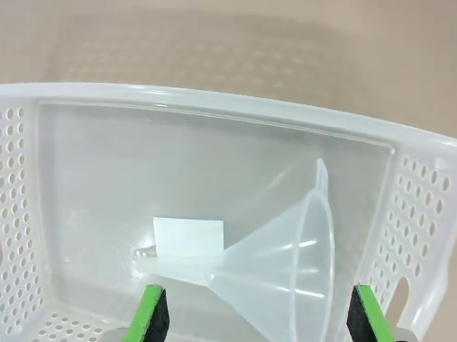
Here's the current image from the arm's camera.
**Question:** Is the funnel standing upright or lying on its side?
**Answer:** Lying on its side

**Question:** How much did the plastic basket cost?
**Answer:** Can't tell from the photo

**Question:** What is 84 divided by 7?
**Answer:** 12

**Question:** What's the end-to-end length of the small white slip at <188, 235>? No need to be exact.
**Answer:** Approximately 5 cm.

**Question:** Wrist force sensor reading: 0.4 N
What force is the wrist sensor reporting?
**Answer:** The wrist sensor is reporting a force of 0.4 N.

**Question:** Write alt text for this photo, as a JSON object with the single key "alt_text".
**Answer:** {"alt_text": "A translucent funnel and a small white rectangular item inside a white plastic basket, with gripper fingertips at the bottom edge."}

